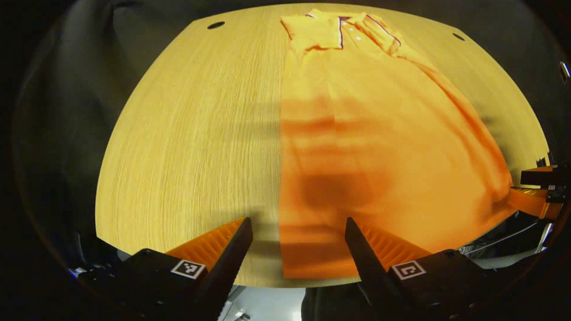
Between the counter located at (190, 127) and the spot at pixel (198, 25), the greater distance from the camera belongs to the spot at pixel (198, 25).
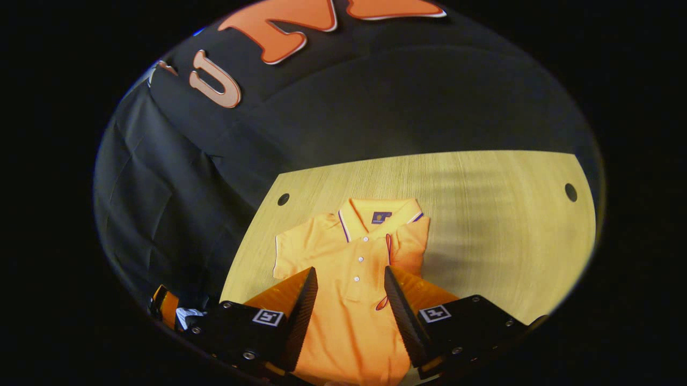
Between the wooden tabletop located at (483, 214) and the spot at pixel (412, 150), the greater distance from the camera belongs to the spot at pixel (412, 150).
